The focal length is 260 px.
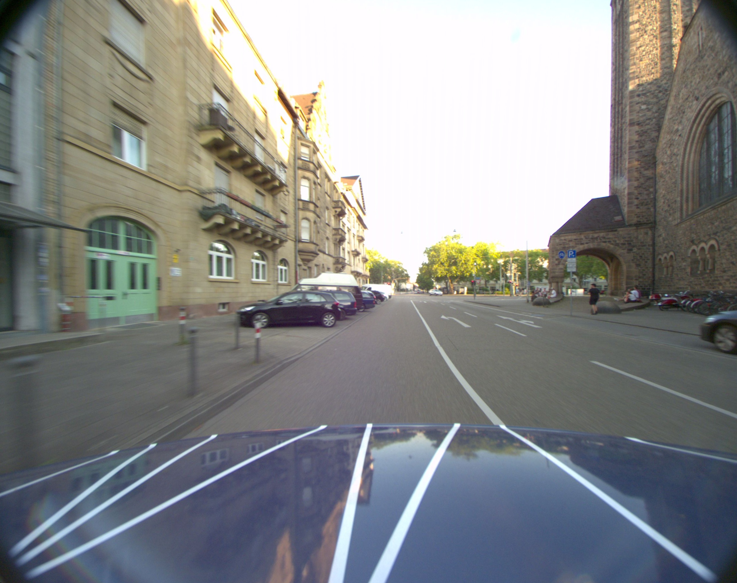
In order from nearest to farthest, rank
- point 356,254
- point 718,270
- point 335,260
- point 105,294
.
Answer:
point 105,294
point 718,270
point 335,260
point 356,254

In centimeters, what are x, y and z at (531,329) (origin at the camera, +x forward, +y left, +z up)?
(1016, -633, -136)

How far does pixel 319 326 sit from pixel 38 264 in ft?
26.8

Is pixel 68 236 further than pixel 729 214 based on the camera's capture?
No

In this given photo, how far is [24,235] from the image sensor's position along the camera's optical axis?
6363 millimetres

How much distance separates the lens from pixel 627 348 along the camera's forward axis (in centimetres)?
699

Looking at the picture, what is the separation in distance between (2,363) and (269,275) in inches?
492

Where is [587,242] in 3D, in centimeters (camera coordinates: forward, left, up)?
(2449, -2055, 490)

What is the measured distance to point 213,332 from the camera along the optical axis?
355 inches

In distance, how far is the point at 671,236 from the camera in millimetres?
19332

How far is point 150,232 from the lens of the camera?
31.3 feet

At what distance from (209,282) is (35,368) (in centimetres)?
728

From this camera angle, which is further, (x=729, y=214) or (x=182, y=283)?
(x=729, y=214)

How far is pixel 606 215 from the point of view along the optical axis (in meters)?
24.8

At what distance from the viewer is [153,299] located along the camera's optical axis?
9.89 metres

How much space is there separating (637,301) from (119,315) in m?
28.4

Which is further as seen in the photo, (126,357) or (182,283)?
(182,283)

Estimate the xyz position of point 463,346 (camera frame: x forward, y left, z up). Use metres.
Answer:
(7.39, -2.68, -1.49)

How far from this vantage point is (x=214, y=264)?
1242 cm

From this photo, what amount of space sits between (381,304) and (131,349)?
953 inches

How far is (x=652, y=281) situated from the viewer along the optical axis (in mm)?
22196

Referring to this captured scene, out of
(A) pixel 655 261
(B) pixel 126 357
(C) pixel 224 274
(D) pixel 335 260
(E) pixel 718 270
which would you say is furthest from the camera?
(D) pixel 335 260

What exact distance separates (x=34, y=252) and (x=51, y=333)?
211 cm
